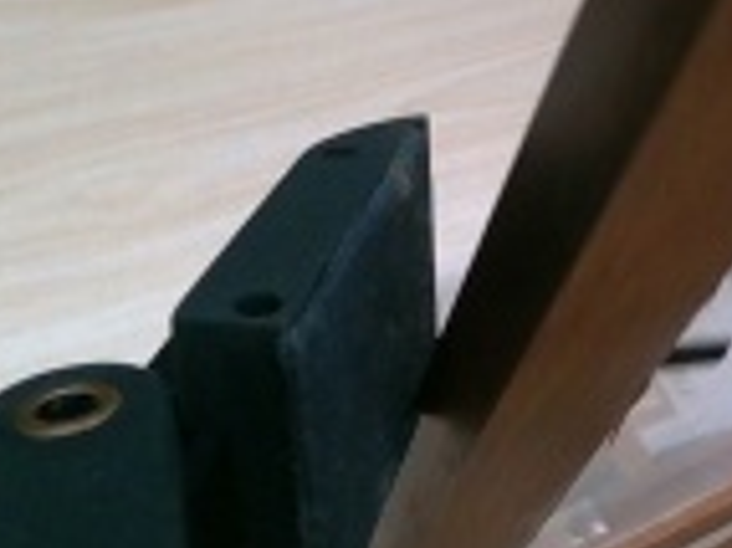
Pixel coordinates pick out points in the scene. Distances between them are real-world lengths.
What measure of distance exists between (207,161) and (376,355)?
0.21 meters

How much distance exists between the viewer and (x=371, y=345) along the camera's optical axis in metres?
0.08

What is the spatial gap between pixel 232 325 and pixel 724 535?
0.15 metres

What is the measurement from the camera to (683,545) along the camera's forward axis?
191 mm

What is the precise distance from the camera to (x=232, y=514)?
7.5 cm

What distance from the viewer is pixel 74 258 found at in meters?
0.27

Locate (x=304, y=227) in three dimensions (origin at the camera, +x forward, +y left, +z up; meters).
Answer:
(0.081, 0.004, 0.003)

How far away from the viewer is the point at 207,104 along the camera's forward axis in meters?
0.30

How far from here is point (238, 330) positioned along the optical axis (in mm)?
72

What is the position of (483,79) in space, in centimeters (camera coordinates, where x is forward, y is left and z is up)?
(32.2, -3.4, 5.6)

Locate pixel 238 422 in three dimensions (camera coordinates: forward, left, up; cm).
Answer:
(7.4, 0.7, -0.9)

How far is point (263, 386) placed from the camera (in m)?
0.07

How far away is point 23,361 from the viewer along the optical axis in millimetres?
254

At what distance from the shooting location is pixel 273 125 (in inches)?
11.83
